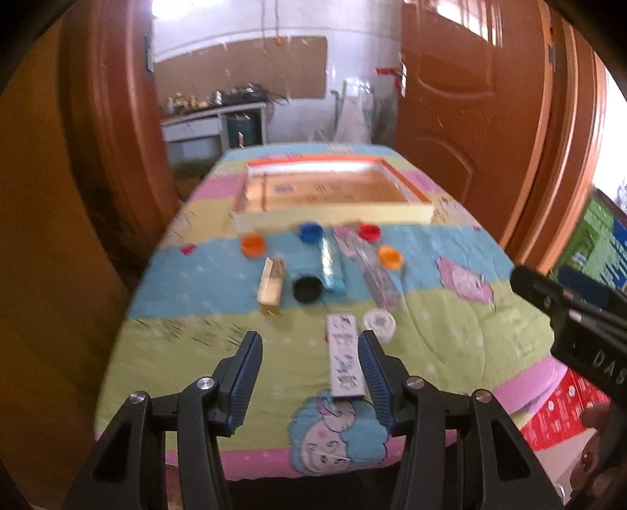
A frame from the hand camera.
1. To put the orange cap seen at 252,244 where the red cap seen at 369,232 is, should it go right or left in the photo?
A) left
B) right
B
2. Within the camera frame, is the orange cap seen at 252,244 situated up or down from the round white lid?
A) up
B) down
A
3. To get to the red cap seen at 369,232, which way along the depth axis does the flat white printed box seen at 344,355 move, closer to the camera or farther from it?
A) farther
B) closer
A
4. If the round white lid stays put, does the red cap seen at 369,232 need a nudge closer to the camera or farther from the camera to meet it?
A) farther
B) closer
B
5. Pick right or left: where is the orange cap seen at 252,244 relative to the round white lid in the photo?
A) left
B) right
A
6. in the picture, is the shallow open tray seen at 333,215 down or up relative to the flat white printed box seen at 344,355?
A) down
B) up
B
7. Left or right: which way does the round white lid travel to reach the gold rectangular box seen at 270,286 in this shot?
A) left
B) right
A
8. Is the black cap seen at 308,289 too wide to fit between gripper fingers that open to 0.67 in?
A) No
B) Yes
B
